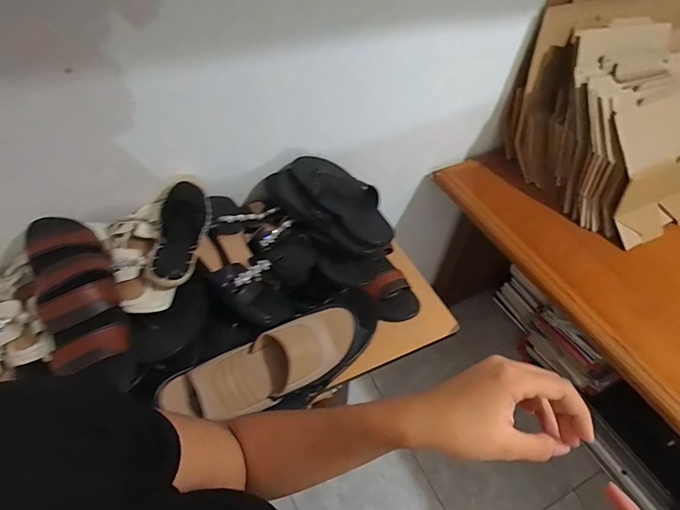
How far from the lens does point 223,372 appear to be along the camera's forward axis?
61.4 centimetres

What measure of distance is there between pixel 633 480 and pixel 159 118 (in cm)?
161.6

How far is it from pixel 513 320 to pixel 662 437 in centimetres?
57.5

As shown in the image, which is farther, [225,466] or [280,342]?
[280,342]

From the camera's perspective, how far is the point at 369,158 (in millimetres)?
1032

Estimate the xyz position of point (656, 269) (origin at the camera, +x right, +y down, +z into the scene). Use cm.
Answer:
(69.3, 3.2, 85.8)

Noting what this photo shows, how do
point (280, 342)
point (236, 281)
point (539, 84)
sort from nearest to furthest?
point (280, 342) → point (236, 281) → point (539, 84)

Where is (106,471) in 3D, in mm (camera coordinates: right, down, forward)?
(-394, 366, 662)

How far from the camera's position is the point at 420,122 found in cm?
103.3

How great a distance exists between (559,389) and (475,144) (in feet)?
3.092

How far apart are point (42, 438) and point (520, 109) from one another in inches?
47.30

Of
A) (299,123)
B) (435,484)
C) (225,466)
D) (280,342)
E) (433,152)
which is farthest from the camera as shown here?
(435,484)

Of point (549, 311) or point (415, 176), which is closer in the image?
point (415, 176)

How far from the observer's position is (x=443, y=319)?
765 millimetres

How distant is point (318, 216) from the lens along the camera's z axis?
0.720 metres

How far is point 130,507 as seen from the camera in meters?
0.677

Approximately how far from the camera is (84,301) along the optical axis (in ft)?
1.750

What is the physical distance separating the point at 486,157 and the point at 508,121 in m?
0.124

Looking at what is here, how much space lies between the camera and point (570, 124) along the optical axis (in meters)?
0.902

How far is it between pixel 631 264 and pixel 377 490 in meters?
0.967

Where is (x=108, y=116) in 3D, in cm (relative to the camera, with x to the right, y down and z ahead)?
(-36.1, -21.6, 61.3)

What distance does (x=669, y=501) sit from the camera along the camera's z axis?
1173 millimetres
